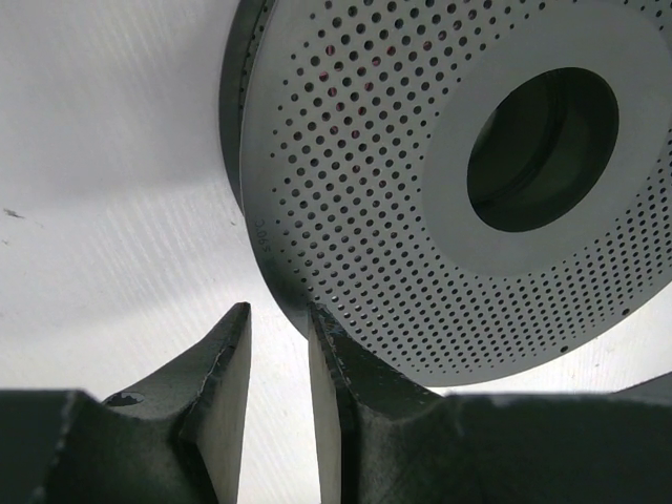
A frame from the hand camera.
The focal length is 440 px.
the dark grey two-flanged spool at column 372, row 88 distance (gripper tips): 7.8 centimeters.
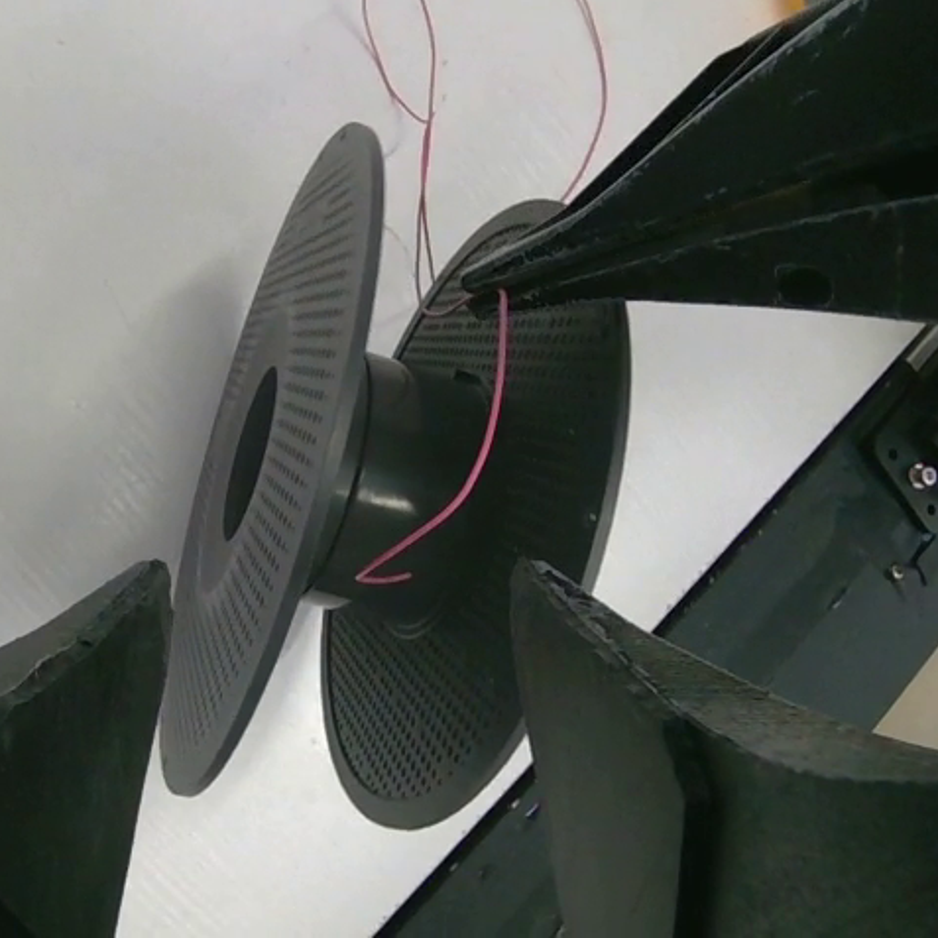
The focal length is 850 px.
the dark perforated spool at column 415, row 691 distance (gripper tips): 9.2 centimeters.
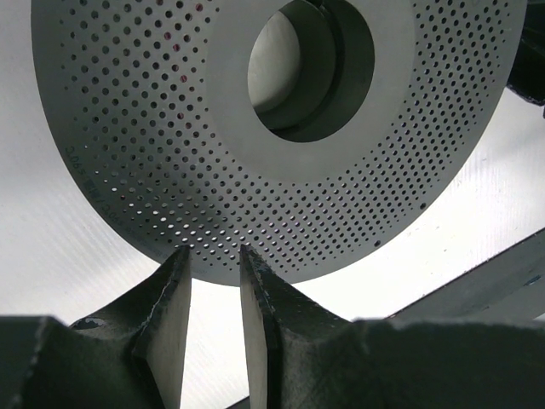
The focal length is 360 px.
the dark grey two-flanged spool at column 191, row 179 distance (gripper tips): 3.7 centimeters.
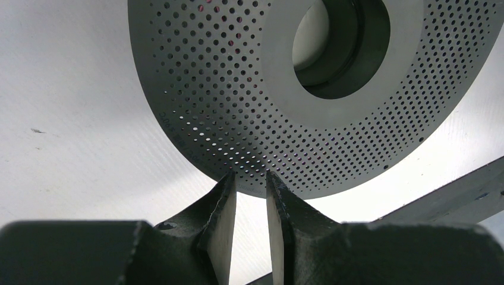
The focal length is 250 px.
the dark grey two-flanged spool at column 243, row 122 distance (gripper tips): 3.6 centimeters.
